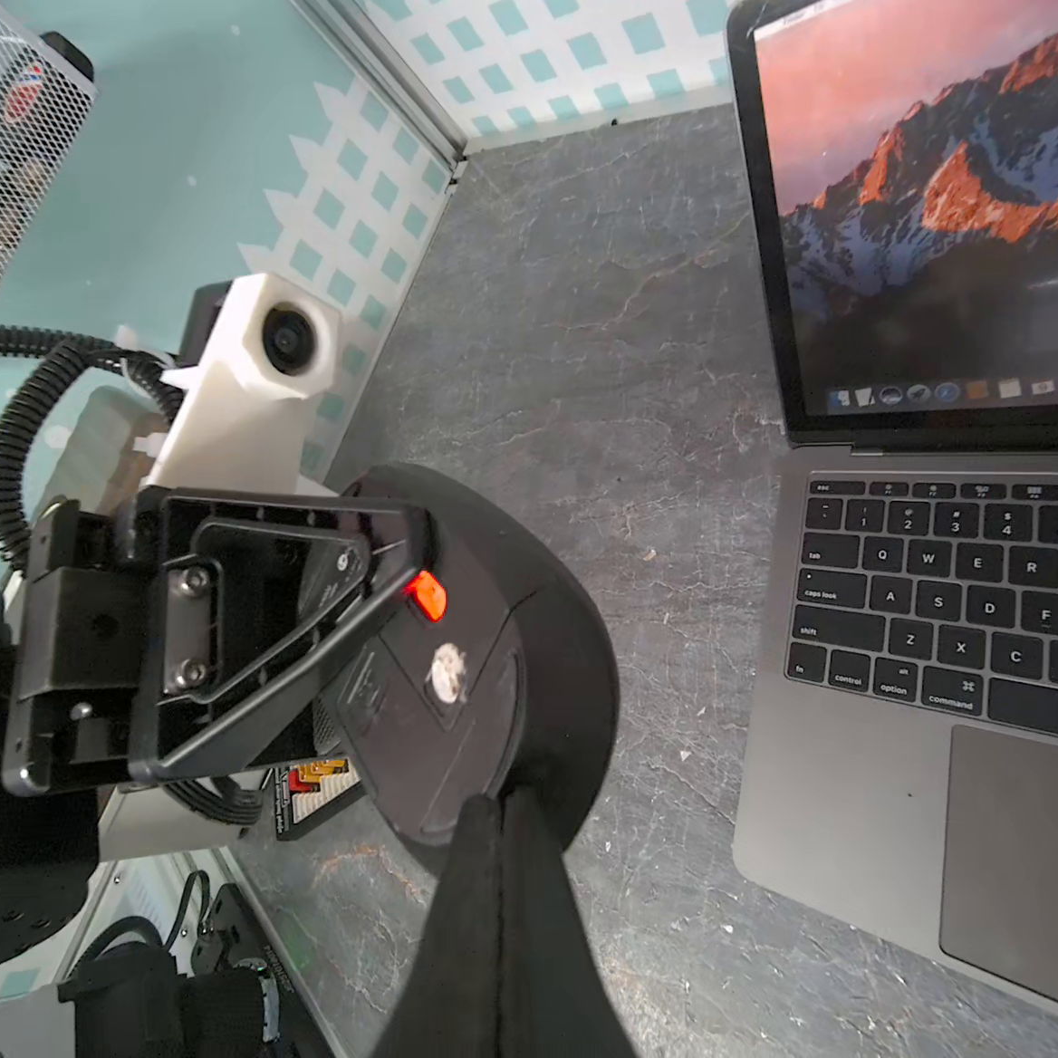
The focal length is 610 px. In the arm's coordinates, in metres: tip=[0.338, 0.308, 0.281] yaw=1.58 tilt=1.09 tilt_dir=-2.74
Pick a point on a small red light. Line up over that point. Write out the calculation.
Small red light: at (428, 591)
Where the gripper would land: (847, 850)
Gap right in the picture: about -0.019 m
Gap up in the picture: about 0.042 m
Picture right, in the arm's axes = (cos(yaw), sin(yaw)) = (cos(1.58), sin(1.58)) = (-0.009, 1.000)
Picture up, in the arm's axes = (-sin(yaw), cos(yaw)) = (-1.000, -0.009)
Move = gap right * picture right + gap up * picture up = -0.019 * (-0.009, 1.000) + 0.042 * (-1.000, -0.009) = (-0.042, -0.019) m
Target = tip + move = (0.338, 0.308) + (-0.042, -0.019) = (0.296, 0.289) m
Distance to move = sqrt((-0.042)^2 + (-0.019)^2) = 0.046 m
Already lined up (within 0.02 m)? 0.046 >= 0.02, so no
